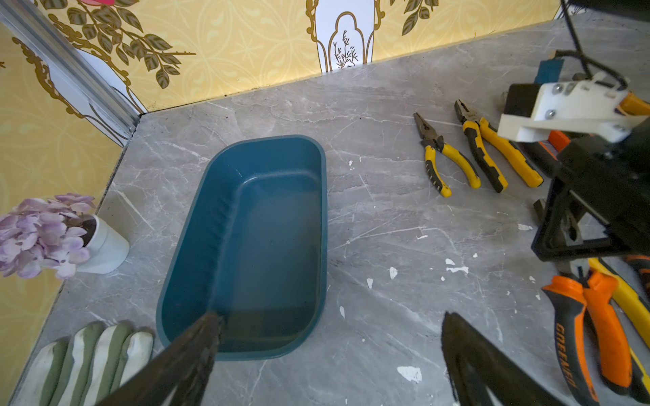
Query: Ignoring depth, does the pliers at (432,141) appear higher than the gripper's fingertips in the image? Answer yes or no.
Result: yes
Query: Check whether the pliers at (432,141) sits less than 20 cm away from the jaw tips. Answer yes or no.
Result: no
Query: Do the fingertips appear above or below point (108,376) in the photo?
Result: above
